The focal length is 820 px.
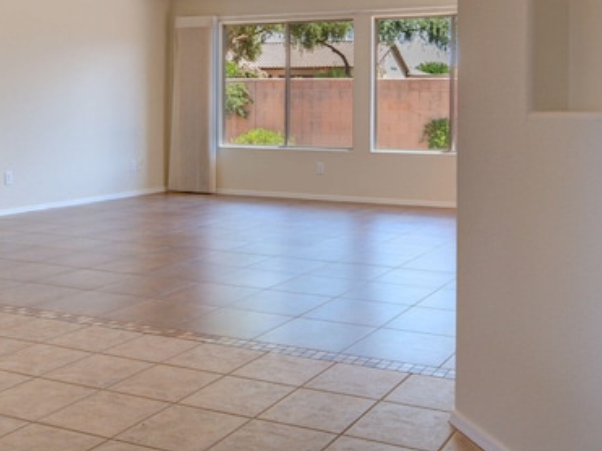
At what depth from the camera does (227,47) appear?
33.8 ft

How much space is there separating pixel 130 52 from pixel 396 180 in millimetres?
3460

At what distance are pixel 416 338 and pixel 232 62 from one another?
23.8 feet

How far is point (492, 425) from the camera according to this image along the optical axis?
2394 millimetres

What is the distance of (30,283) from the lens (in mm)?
4917

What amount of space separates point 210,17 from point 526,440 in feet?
28.4

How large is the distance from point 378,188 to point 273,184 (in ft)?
4.60

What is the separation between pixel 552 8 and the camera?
2.15m

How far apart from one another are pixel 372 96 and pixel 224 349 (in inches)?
245

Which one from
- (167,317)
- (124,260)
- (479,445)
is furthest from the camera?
(124,260)

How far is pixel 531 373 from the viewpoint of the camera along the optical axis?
85.8 inches

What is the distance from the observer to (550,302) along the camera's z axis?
2061 millimetres

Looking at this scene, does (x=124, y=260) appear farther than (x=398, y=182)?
No

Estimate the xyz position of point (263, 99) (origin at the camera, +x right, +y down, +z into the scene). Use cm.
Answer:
(-45, -155, 1018)

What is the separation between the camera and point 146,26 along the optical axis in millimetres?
10034

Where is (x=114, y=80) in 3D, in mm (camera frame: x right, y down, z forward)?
(-2117, -1654, 9528)

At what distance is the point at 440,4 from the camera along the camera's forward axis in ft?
28.7

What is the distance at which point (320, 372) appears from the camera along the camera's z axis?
3192 millimetres

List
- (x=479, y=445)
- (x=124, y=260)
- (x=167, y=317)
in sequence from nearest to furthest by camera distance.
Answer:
1. (x=479, y=445)
2. (x=167, y=317)
3. (x=124, y=260)

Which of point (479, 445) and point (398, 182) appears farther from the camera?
point (398, 182)

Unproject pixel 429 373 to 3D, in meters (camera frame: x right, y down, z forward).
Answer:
(0.49, 0.57, 3.15)

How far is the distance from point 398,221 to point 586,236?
599cm

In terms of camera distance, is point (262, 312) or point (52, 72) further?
point (52, 72)
